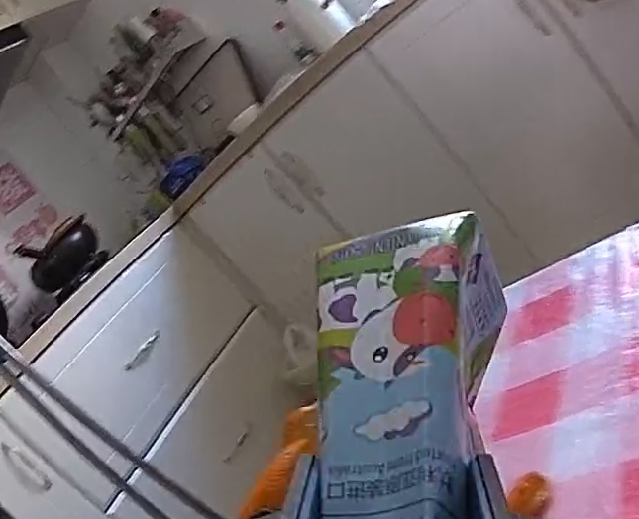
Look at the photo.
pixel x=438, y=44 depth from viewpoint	1.18 m
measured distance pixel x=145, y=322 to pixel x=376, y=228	0.62 m
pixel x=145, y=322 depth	1.50 m
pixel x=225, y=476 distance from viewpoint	1.44 m
